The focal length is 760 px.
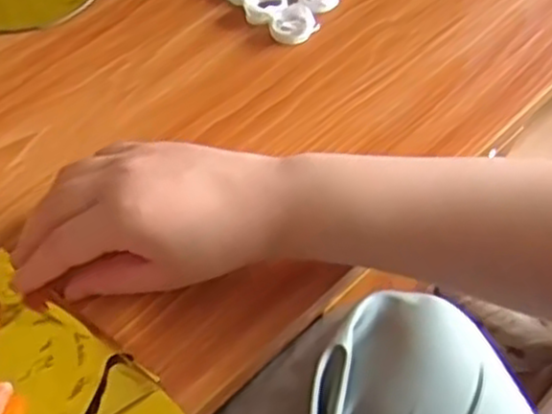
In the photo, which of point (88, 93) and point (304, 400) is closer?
point (88, 93)

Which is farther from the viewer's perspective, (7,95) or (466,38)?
(466,38)

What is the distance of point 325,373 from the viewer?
55.6 centimetres

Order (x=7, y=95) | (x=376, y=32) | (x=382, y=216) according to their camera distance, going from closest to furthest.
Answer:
1. (x=382, y=216)
2. (x=7, y=95)
3. (x=376, y=32)

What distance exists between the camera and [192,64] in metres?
0.512

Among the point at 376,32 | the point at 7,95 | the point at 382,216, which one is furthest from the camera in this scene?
the point at 376,32

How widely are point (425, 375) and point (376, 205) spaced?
225 millimetres

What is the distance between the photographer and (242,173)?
393 millimetres

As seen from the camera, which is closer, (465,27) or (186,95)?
(186,95)

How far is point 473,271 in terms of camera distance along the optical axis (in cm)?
40.6

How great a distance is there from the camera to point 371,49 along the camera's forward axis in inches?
21.14

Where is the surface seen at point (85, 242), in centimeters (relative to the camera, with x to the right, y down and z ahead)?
(-9.5, 1.8, 37.7)

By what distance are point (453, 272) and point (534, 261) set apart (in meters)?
0.041

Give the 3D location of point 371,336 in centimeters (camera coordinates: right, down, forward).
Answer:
(7.1, 9.6, 56.9)

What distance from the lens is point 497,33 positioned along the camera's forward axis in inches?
21.54

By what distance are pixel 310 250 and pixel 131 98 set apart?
0.579 feet

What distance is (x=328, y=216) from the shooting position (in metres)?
0.387

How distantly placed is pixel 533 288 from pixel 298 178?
5.39 inches

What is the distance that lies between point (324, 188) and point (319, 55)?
0.559 ft

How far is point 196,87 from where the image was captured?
50.4 centimetres

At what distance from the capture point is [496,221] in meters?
0.386

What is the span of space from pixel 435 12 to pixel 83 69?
25.6 cm

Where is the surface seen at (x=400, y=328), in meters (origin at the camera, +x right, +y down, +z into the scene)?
(0.093, 0.090, 0.573)
